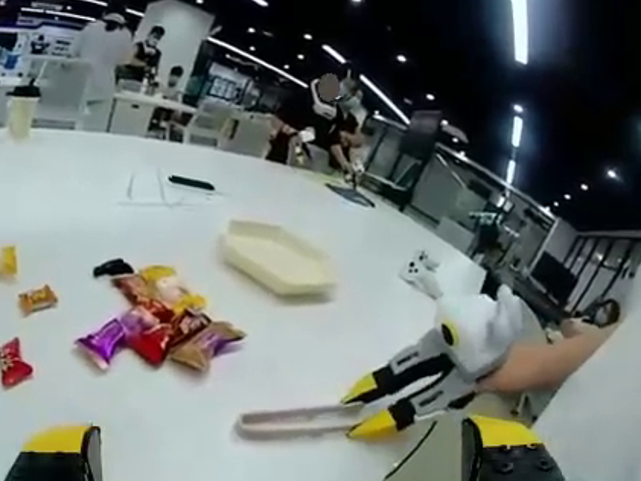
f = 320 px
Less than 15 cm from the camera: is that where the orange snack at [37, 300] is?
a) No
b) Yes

a

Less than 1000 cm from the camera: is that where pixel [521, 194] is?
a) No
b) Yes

b

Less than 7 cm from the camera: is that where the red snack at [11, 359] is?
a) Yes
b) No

b

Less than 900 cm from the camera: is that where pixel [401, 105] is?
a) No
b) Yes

b

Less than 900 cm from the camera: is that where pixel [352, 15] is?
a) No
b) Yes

b

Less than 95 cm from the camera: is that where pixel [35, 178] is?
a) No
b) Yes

b

